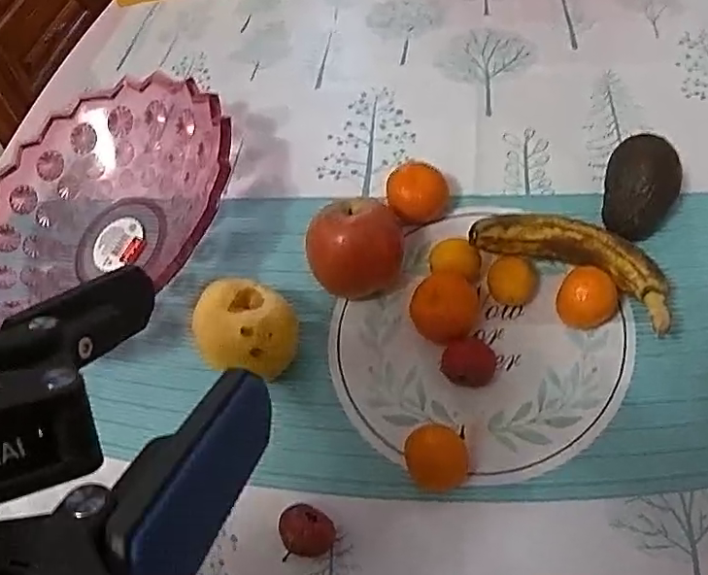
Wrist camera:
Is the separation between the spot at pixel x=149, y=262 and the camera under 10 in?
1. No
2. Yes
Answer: 1.
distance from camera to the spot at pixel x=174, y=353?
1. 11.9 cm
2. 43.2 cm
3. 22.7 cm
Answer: 2.
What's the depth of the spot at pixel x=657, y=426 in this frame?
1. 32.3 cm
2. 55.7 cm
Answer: 1.
